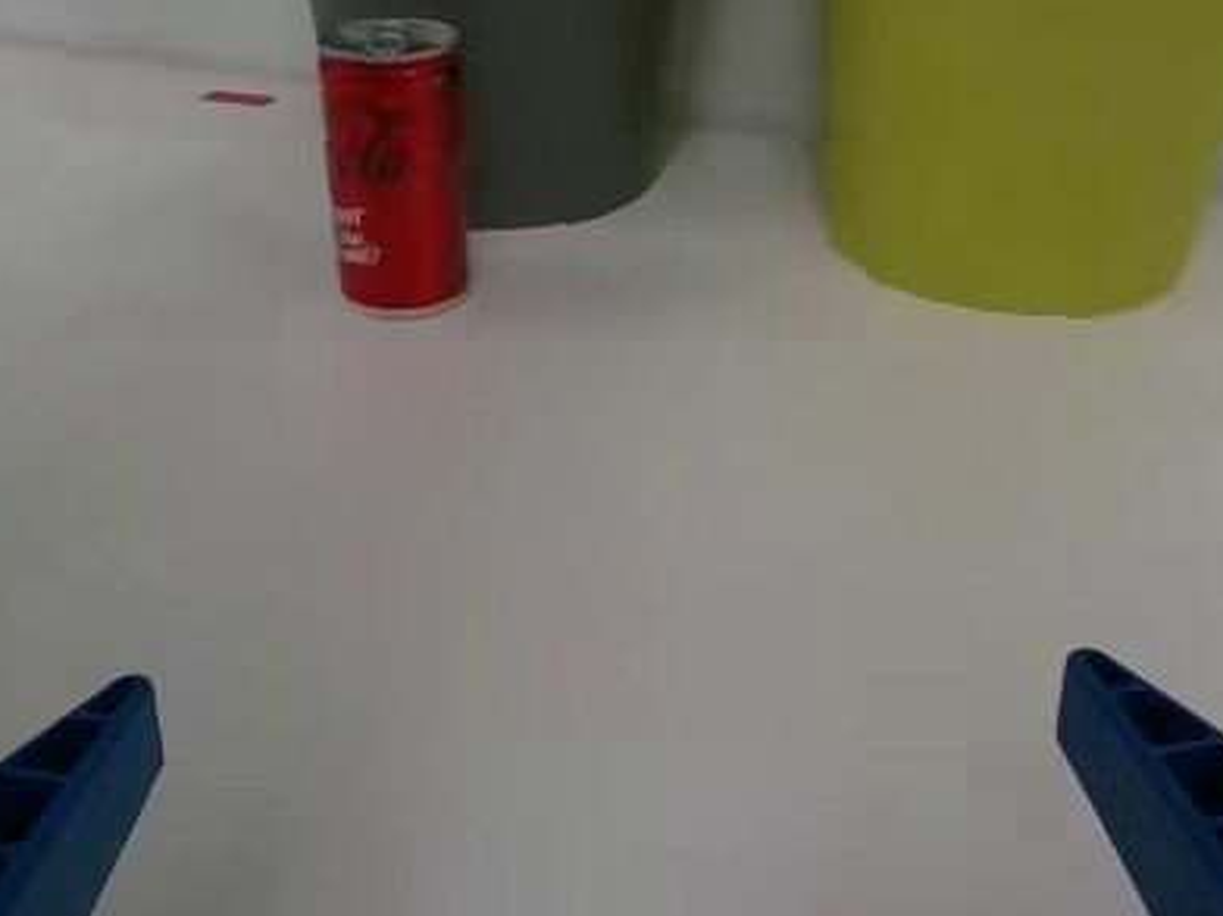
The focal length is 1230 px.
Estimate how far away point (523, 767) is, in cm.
28.2
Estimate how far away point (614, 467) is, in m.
0.390
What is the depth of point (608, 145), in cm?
55.8
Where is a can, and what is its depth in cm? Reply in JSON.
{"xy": [395, 114], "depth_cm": 43.4}
